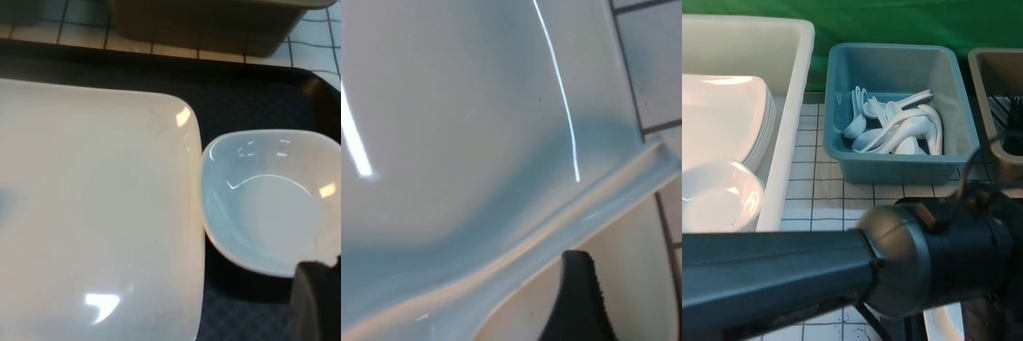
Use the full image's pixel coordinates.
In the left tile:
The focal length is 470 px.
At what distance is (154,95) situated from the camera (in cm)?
41.2

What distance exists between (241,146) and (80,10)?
0.829ft

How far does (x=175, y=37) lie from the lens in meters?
0.477

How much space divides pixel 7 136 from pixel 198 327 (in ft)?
0.732

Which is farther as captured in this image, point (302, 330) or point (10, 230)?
point (10, 230)

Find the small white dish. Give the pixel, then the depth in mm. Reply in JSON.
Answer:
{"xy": [275, 206], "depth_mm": 382}

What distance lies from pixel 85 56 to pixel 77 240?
7.65 inches

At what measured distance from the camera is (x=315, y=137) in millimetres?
388

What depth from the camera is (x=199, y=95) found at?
456mm

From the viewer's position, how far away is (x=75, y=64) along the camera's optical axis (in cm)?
46.4

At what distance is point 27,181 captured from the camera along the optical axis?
38.2 centimetres

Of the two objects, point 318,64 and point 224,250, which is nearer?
point 224,250

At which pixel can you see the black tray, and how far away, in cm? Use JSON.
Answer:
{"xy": [244, 91], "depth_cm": 46.4}

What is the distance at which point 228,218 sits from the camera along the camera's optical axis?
36.7 centimetres

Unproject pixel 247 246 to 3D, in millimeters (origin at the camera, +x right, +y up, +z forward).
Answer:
(58, -57, 356)

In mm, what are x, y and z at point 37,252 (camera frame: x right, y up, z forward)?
(-99, -61, 352)

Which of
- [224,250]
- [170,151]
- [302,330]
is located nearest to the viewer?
[302,330]

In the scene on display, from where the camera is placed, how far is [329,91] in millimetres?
443

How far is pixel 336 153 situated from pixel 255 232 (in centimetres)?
9.1

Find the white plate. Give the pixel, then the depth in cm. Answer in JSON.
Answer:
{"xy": [77, 195], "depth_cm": 37.9}
